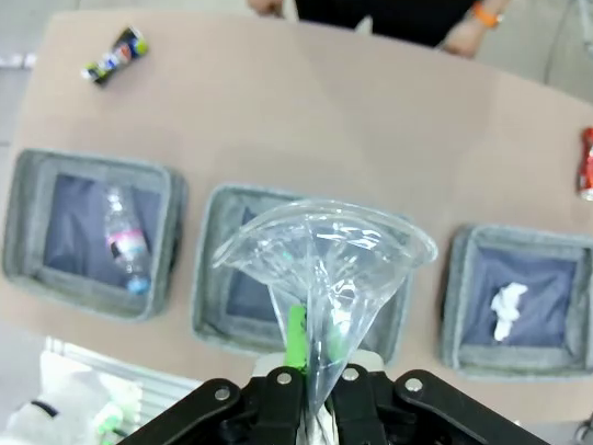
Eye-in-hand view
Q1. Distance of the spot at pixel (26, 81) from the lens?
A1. 153.4 centimetres

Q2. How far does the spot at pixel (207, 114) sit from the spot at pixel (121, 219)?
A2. 20.9 centimetres

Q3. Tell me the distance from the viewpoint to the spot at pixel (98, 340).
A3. 59.7 centimetres

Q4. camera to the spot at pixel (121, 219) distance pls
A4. 55.4 centimetres

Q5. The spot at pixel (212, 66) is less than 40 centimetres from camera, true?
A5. No

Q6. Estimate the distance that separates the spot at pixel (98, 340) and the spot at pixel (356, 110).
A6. 56.3 centimetres

